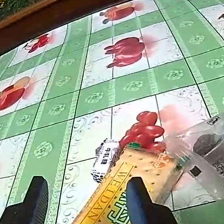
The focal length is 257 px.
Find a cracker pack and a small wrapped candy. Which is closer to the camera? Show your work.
Cracker pack: at (118, 217), depth ≈ 16.0 cm
Small wrapped candy: at (105, 158), depth ≈ 20.2 cm
Compare the depths: 16.0 < 20.2
Answer: cracker pack
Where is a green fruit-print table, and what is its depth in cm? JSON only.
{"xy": [194, 61], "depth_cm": 28.5}
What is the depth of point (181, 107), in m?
0.24
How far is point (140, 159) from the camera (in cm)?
18.8
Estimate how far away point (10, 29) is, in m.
1.25
